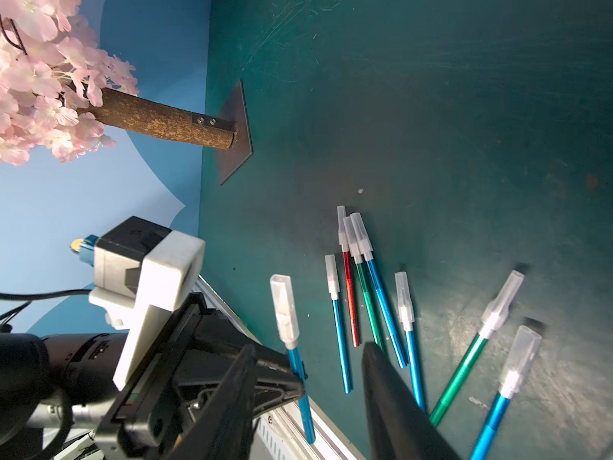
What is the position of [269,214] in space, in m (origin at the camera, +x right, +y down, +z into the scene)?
(-0.058, -0.025, 0.403)

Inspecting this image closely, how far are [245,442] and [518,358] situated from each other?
7.27 inches

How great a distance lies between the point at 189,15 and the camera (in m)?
0.553

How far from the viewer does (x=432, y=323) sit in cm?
22.4

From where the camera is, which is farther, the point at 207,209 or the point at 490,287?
the point at 207,209

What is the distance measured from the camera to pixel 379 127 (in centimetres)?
25.4

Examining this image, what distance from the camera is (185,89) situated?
588mm

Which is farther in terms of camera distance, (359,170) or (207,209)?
(207,209)

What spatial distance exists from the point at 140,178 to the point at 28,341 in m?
0.517

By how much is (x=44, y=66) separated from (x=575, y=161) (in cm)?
46.8

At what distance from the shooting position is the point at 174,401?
158mm

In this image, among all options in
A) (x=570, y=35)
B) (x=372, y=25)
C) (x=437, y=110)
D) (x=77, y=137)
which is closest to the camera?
(x=570, y=35)

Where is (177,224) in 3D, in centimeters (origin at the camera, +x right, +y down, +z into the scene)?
(-33.3, -1.6, 66.3)

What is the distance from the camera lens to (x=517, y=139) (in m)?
0.176

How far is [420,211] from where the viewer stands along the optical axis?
0.227 meters

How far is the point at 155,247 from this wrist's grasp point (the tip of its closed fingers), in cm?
9.4

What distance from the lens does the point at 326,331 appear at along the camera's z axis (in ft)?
1.048

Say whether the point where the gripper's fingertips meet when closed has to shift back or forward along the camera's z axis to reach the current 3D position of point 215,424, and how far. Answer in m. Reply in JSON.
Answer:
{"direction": "back", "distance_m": 0.034}

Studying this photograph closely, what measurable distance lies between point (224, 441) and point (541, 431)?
0.218 m

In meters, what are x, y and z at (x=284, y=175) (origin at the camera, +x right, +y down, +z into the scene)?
(-0.031, -0.075, 0.371)

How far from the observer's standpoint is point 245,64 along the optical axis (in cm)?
44.5

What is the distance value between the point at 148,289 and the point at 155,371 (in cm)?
5.5

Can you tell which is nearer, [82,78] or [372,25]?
[372,25]

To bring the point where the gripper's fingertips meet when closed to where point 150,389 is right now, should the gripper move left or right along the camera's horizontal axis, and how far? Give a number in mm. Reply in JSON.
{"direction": "left", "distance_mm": 87}

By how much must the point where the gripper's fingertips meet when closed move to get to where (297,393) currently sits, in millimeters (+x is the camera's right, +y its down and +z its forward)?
(-6, 54, 77)

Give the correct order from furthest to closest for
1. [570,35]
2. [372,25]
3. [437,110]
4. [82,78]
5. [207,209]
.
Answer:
1. [207,209]
2. [82,78]
3. [372,25]
4. [437,110]
5. [570,35]

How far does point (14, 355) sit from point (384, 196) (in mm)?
283
